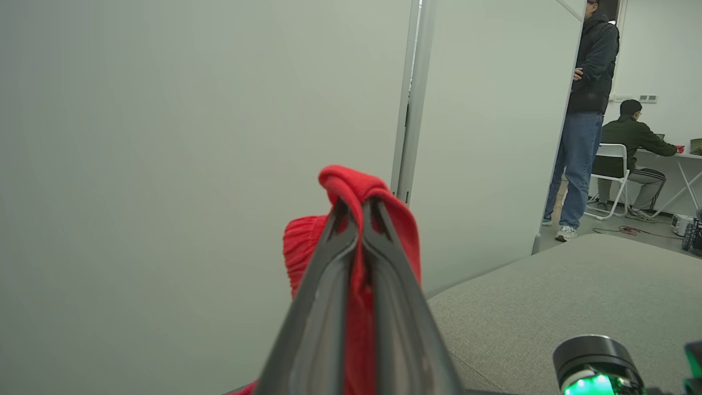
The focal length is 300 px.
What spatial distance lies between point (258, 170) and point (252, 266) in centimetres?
20.1

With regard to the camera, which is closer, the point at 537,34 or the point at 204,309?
the point at 204,309

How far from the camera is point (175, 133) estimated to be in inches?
18.38

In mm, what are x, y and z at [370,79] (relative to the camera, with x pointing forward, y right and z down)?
(667, 46, -274)

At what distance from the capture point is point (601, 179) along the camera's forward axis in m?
3.11

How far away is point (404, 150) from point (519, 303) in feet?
1.45

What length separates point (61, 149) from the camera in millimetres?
389

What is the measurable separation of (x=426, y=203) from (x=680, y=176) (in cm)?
360.9

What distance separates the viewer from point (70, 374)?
0.47 m

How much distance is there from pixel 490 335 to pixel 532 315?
105mm

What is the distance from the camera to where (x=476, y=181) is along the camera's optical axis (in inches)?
40.08

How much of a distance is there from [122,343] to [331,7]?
0.72m

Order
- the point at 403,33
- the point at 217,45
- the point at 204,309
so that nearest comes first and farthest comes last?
the point at 217,45, the point at 204,309, the point at 403,33

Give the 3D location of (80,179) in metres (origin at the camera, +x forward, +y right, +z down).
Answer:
(0.411, -0.390, -0.026)

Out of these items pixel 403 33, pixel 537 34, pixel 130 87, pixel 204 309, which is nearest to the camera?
pixel 130 87

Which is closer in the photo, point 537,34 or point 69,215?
point 69,215

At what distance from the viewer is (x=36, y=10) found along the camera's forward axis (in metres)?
0.33

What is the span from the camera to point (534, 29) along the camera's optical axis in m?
0.98

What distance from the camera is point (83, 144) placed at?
15.80 inches

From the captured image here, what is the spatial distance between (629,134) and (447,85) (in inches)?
122.41

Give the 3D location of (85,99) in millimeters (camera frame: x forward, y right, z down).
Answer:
(387, -367, -135)

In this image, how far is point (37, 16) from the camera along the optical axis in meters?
0.33
